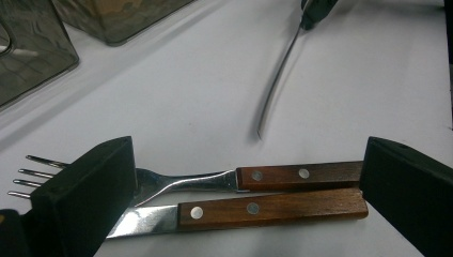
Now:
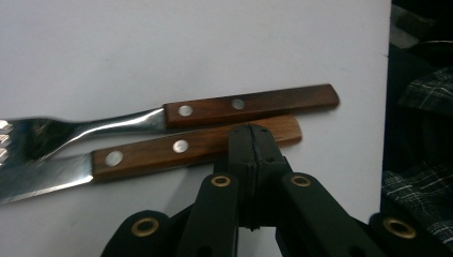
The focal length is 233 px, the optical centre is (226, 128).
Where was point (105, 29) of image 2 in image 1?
[190, 98]
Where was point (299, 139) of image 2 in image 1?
[366, 214]
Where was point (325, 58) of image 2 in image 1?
[385, 132]
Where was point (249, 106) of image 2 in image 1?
[314, 176]
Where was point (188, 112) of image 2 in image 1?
[259, 177]
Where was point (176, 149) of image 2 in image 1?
[249, 210]
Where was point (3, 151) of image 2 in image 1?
hidden
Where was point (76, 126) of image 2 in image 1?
[165, 180]
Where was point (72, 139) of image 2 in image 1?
[161, 190]
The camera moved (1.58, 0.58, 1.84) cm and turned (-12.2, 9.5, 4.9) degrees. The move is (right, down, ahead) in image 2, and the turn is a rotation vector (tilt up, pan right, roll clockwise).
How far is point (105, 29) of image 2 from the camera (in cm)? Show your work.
In image 1: (190, 98)
Lens distortion: small
With the camera's turn undone = (190, 98) rotated by (12.2, -9.5, -4.9) degrees = (141, 48)
Parallax in x = 141 - 105 = 36 px
Pixels from centre = 141 - 226 = -85 px
Depth = (focal length · move right - pixels from centre · move ahead) / parallax = (233 · 1.58 - (-85) · 1.84) / 36 = (368.14 - (-156.4)) / 36 = 524.54 / 36 = 14.6 cm
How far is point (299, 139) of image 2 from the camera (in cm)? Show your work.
In image 1: (366, 214)
Lens distortion: small
With the camera's turn undone = (366, 214) rotated by (12.2, -9.5, -4.9) degrees = (317, 148)
Parallax in x = 317 - 299 = 18 px
Pixels from centre = 317 - 226 = 91 px
Depth = (focal length · move right - pixels from centre · move ahead) / parallax = (233 · 1.58 - 91 · 1.84) / 18 = (368.14 - 167.44) / 18 = 200.7 / 18 = 11.1 cm
